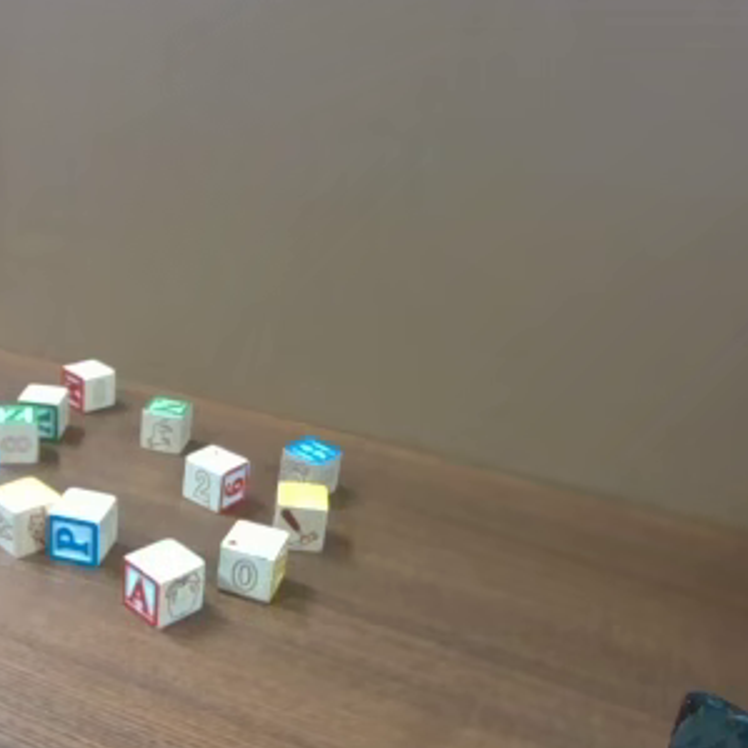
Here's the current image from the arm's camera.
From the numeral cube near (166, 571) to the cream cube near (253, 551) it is 4.9cm.
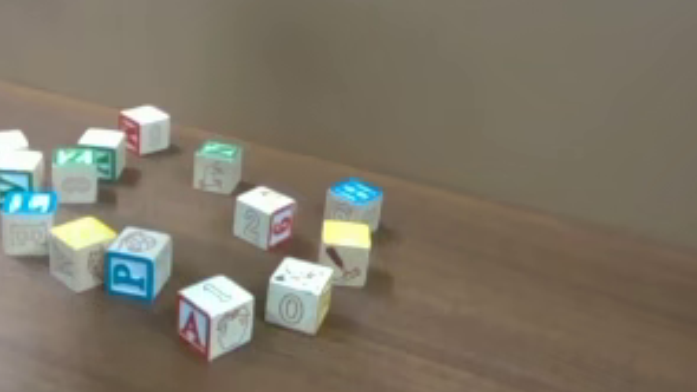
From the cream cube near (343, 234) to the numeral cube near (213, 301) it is 10.8cm.
